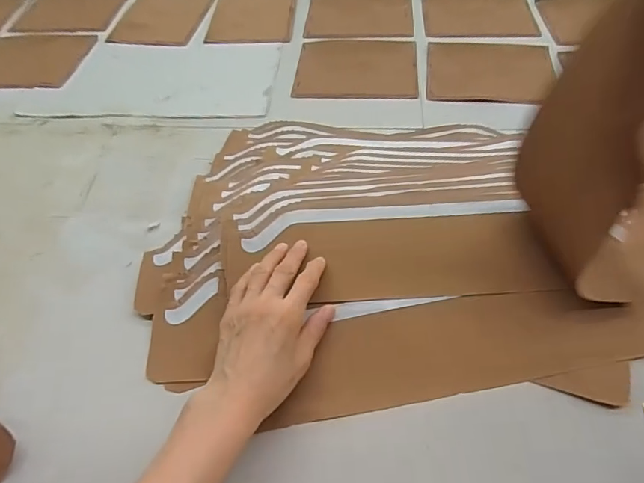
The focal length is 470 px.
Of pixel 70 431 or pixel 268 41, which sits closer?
pixel 70 431

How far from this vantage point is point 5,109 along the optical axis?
68.9 cm

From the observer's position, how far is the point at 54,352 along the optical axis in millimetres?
441

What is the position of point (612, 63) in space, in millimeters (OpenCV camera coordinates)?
(226, -138, 351)

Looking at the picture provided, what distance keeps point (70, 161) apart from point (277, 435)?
1.458 feet

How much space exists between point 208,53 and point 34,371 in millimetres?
545

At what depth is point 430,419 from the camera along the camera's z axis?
406 mm

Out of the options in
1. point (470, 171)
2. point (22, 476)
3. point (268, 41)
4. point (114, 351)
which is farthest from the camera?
point (268, 41)

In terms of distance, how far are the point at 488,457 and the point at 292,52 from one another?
2.076 ft

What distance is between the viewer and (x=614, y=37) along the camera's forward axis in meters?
0.343

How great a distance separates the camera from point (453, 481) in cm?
38.5

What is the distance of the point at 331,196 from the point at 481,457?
281mm

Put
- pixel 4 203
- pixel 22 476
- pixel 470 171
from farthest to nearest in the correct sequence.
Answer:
pixel 4 203, pixel 470 171, pixel 22 476

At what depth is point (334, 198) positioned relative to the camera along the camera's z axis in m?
0.501

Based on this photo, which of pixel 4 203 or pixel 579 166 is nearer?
pixel 579 166

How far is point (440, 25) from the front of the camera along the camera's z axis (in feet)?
2.558

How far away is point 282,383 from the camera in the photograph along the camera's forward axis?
36.4cm

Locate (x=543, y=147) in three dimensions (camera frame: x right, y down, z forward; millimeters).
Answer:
(201, -85, 415)

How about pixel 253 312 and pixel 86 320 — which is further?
pixel 86 320

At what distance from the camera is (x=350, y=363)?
1.392ft

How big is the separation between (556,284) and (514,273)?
0.039m

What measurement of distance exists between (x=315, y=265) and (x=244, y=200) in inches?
4.86

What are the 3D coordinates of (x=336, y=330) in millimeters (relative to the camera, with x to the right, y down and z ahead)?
(13, 80, 429)
